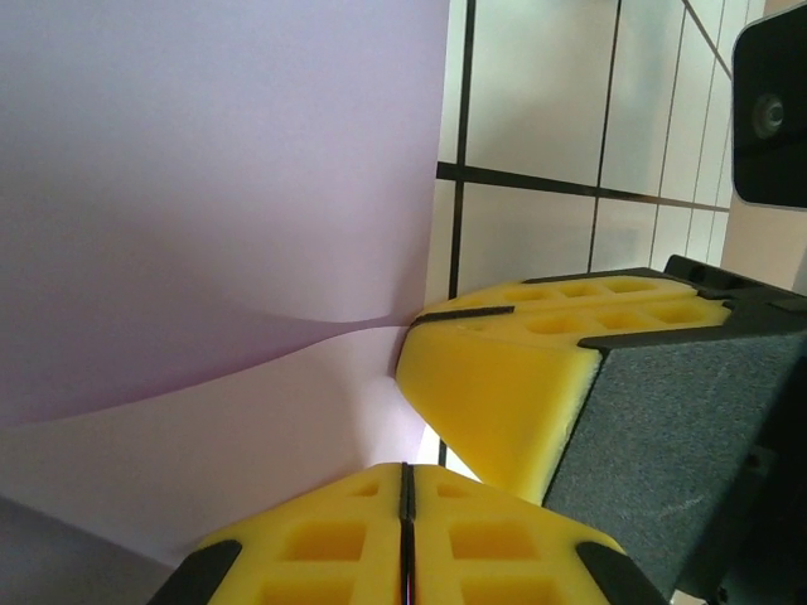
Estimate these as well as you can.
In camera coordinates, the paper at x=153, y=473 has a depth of 2.9 inches.
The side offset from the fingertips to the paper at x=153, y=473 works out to 1.5 inches left.
